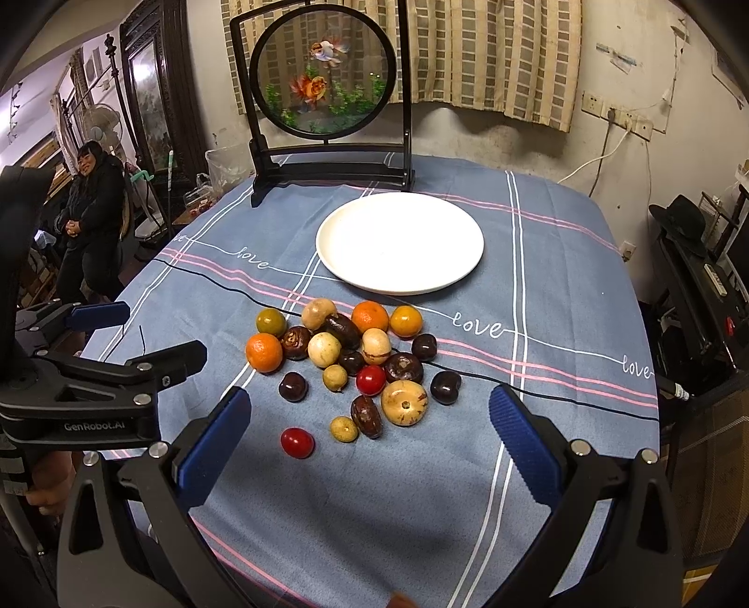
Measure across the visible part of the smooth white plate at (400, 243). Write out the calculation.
True span ≈ 25.6 cm
Opposite edges: (315, 243), (484, 243)
Span in the image = 484 - 315 = 169 px
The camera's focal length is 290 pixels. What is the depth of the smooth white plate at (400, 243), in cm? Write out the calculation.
Depth = focal length * true span / span in the image = 290 * 25.6 / 169 = 43.9 cm
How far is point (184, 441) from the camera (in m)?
0.067
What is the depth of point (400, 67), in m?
0.386
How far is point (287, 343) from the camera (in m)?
0.330
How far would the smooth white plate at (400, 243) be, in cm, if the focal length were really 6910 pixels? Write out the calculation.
Depth = focal length * true span / span in the image = 6910 * 25.6 / 169 = 1046.7 cm
